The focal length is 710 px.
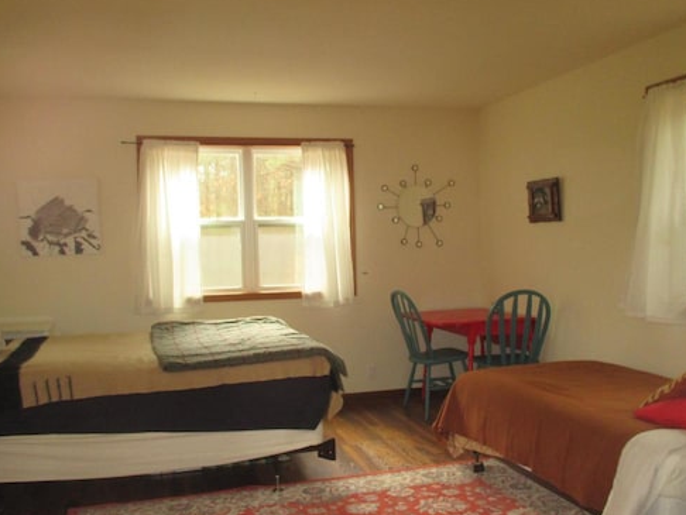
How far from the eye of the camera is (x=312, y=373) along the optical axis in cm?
363

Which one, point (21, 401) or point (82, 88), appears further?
point (82, 88)

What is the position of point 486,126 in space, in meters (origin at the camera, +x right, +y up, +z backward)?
(1.18, 1.08, -5.86)

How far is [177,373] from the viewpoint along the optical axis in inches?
138

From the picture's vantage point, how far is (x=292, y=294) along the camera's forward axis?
5608 mm

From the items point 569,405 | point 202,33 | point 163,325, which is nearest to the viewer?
point 569,405

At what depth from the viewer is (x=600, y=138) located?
4427 millimetres

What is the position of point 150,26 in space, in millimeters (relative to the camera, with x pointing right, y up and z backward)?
(-942, 1133, -3601)

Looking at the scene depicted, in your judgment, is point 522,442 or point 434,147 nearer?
point 522,442

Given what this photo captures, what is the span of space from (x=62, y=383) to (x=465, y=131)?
3.85 metres

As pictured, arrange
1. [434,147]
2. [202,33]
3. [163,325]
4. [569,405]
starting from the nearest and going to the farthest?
[569,405] → [202,33] → [163,325] → [434,147]

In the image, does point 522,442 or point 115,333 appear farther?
point 115,333

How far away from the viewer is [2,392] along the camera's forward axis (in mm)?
3335

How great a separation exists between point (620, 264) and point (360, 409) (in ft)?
7.50

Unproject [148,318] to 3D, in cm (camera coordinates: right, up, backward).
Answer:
(-143, -45, -535)

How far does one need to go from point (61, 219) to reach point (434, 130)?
2951 mm

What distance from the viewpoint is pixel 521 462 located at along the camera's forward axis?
3236mm

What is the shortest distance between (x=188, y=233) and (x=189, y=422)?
207 centimetres

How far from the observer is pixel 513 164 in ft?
18.0

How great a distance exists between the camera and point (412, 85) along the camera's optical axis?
4.99 meters

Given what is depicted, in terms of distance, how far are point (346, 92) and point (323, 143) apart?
524 mm

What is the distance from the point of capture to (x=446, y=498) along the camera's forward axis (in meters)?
3.46

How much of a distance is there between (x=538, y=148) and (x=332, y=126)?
1618 mm
